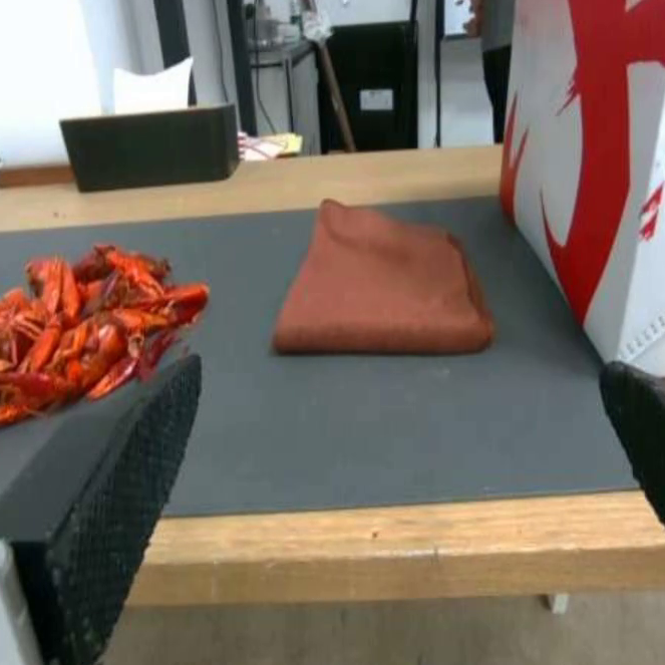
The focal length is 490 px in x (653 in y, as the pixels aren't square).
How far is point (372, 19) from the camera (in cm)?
256.6
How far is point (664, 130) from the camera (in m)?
0.245
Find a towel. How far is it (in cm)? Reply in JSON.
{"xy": [384, 285], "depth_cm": 37.2}
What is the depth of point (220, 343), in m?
0.357
